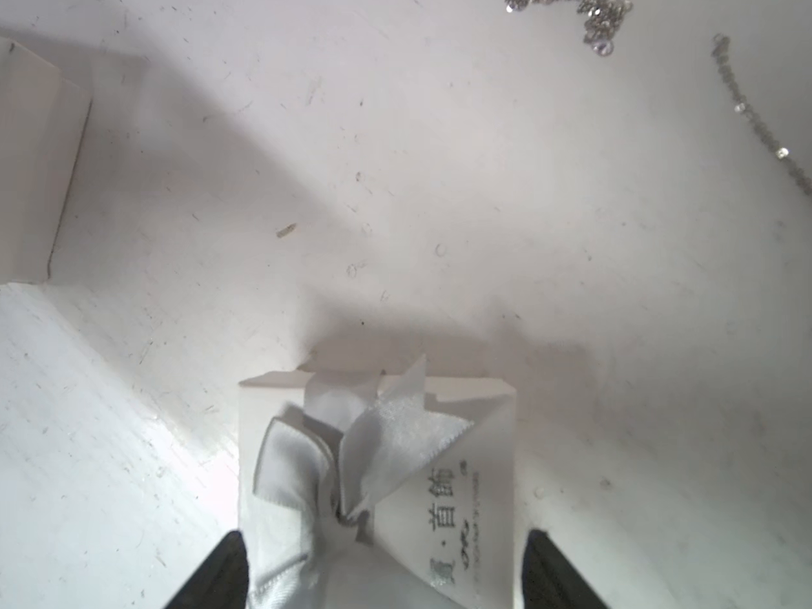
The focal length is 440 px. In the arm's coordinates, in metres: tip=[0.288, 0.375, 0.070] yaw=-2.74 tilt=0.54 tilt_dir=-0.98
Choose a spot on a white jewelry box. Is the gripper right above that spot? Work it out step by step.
White jewelry box: at (446, 527)
Going straight down, the gripper lands at: (396, 517)
Offset right in the image ≈ 0.013 m
Offset up in the image ≈ -0.003 m
Image right, in the arm's axes = (cos(yaw), sin(yaw)) = (cos(-2.74), sin(-2.74)) = (-0.920, -0.391)
Image up, in the arm's axes = (-sin(yaw), cos(yaw)) = (0.391, -0.920)
Move = offset right · image right + offset up · image up = 0.013 · (-0.920, -0.391) + (-0.003) · (0.391, -0.920) = (-0.013, -0.002) m
New position = tip + move = (0.288, 0.375) + (-0.013, -0.002) = (0.275, 0.373) m
Distance to move = √((-0.013)² + (-0.002)²) = 0.013 m
Lined up (within 0.02 m)? 0.013 < 0.02, so yes
